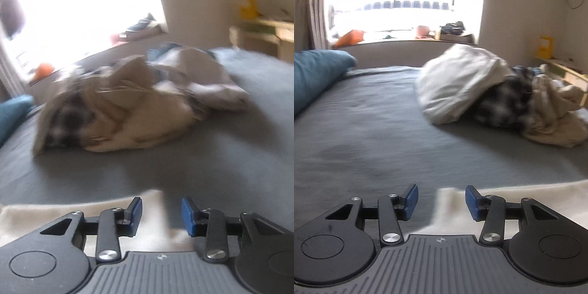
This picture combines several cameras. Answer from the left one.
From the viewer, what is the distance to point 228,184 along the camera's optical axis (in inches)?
9.00

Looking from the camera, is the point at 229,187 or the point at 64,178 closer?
the point at 229,187

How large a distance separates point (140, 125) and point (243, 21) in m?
1.707

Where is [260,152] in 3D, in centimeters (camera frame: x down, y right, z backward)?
(0.6, 17.8, -25.1)

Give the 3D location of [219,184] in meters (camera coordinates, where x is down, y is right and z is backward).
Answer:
(0.050, 0.098, -0.234)

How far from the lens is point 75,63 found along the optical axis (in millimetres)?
1521

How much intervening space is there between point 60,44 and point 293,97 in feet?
8.210

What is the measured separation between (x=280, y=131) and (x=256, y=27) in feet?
4.979

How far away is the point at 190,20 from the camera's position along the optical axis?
4.460 ft

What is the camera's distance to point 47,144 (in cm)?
46.8

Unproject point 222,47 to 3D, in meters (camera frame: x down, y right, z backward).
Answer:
(-0.971, 0.694, -1.471)

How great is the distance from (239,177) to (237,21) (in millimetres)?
1804

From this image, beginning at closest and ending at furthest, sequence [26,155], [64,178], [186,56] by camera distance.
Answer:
1. [64,178]
2. [186,56]
3. [26,155]

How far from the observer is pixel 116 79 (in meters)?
0.315

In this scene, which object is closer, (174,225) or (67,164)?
(174,225)

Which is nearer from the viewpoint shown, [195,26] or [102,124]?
[102,124]

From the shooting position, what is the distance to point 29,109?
0.964 meters

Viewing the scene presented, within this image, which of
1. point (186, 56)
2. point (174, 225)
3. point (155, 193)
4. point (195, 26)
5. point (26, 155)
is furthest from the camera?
point (195, 26)

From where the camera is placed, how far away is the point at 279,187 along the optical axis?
19.5 centimetres

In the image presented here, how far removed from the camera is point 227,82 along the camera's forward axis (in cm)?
40.9

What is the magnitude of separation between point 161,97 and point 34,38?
8.371 feet

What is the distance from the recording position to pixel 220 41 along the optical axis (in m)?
1.441

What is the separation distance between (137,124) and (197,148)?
0.386 feet
